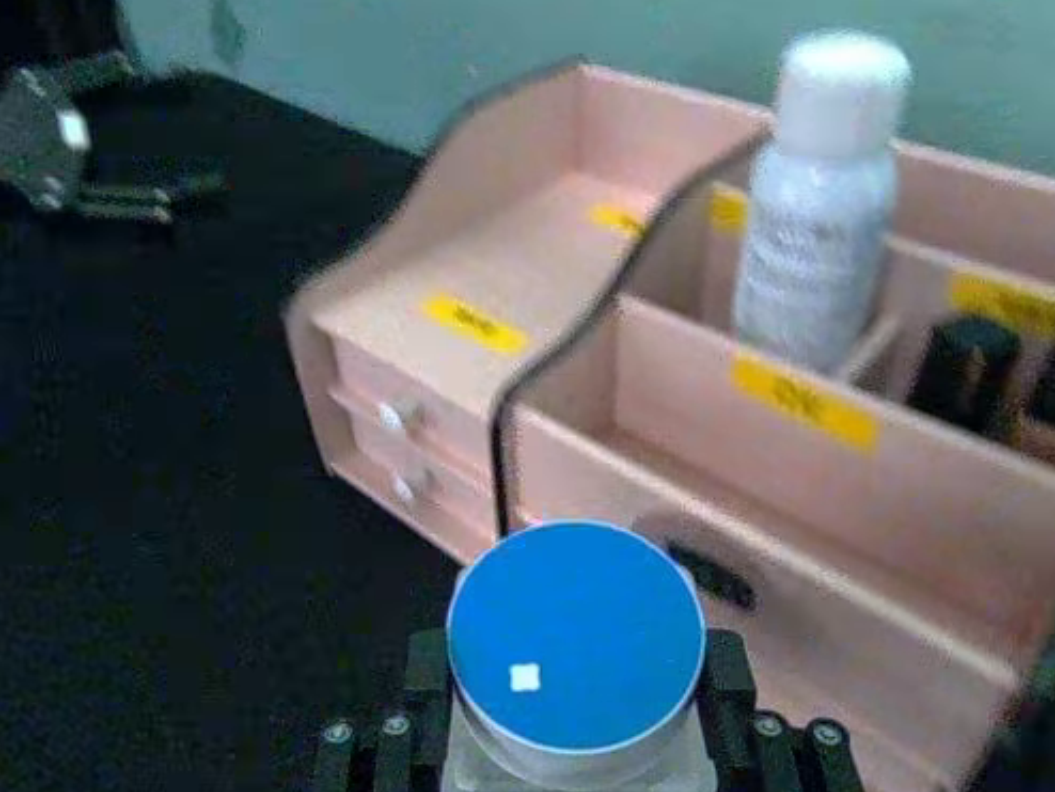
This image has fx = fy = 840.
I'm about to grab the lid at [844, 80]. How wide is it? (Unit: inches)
1.4in.

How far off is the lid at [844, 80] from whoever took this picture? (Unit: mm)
229mm.

